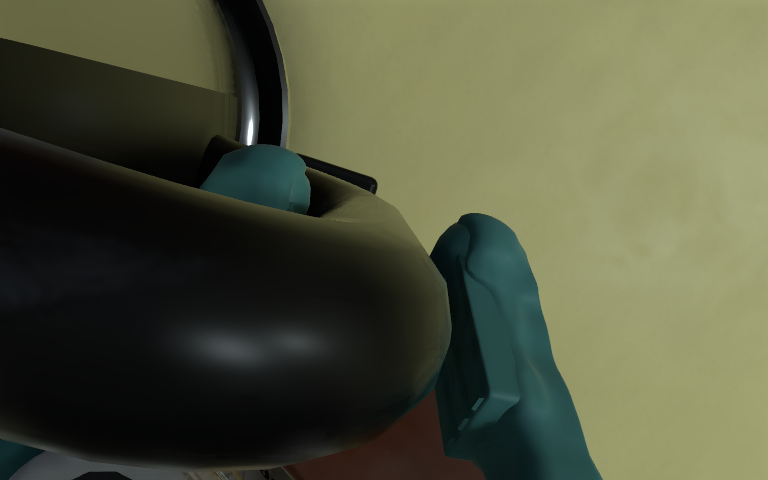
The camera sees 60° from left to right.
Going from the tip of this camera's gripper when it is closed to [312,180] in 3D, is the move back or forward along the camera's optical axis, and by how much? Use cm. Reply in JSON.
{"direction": "forward", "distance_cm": 4.5}

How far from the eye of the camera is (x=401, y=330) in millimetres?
64

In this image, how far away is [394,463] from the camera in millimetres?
289

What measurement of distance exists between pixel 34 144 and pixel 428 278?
4.1cm

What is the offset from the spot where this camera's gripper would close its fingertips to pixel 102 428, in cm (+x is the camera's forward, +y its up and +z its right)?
(-7.2, -1.6, -1.8)

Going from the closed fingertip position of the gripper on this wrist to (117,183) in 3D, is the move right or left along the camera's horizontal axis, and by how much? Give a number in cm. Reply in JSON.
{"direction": "left", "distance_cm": 1.9}

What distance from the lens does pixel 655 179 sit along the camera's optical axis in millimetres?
281

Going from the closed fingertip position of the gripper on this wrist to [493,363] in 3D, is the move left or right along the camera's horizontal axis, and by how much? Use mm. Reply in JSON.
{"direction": "right", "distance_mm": 19}

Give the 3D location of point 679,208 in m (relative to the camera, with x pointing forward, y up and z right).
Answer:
(0.284, 0.013, 0.126)

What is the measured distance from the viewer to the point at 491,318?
10.3 centimetres

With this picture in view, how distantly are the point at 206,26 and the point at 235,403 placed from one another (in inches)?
5.78

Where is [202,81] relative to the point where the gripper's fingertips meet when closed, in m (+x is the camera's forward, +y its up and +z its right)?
(0.043, 0.038, -0.042)

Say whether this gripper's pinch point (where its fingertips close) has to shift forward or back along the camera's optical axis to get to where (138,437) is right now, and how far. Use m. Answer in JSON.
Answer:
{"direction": "back", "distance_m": 0.071}

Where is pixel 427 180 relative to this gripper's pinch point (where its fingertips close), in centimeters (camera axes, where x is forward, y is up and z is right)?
(14.9, 2.3, 2.1)

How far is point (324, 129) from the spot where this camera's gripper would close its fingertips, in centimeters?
15.0

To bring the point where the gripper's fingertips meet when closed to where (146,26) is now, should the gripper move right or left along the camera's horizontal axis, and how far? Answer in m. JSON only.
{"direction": "left", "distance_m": 0.043}

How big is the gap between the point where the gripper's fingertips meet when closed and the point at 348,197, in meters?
0.035

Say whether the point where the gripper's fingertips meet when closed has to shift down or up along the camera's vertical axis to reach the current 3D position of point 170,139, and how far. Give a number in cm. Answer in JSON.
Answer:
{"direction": "up", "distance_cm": 2.0}

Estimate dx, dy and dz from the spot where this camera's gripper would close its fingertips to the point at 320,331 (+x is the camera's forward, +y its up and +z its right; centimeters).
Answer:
(-6.7, -0.9, -0.2)
